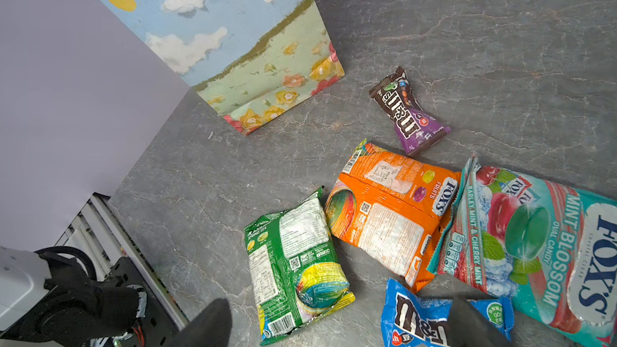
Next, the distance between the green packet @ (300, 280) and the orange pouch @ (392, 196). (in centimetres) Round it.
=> Approximately 14 centimetres
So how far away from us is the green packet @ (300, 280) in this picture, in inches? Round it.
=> Approximately 12 inches
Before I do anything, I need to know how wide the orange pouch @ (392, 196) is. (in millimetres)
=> Approximately 135 millimetres
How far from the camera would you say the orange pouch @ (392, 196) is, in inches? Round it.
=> Approximately 12 inches
